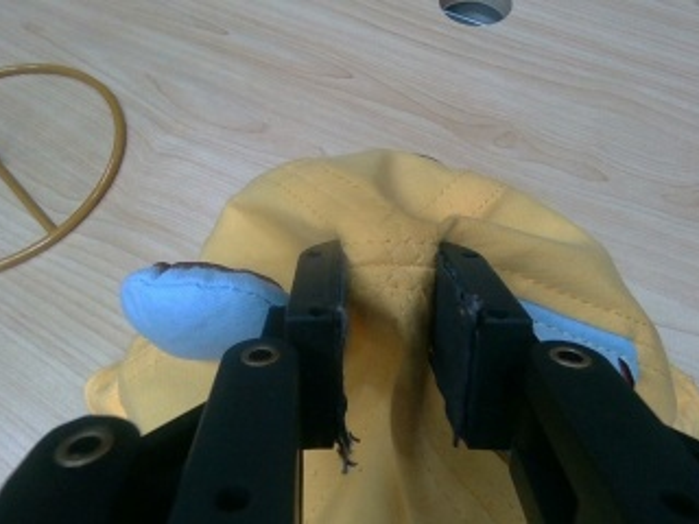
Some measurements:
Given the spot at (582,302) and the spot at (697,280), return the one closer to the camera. the spot at (582,302)
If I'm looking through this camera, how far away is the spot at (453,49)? around 312mm
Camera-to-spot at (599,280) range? around 108mm
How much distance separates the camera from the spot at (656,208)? around 254mm
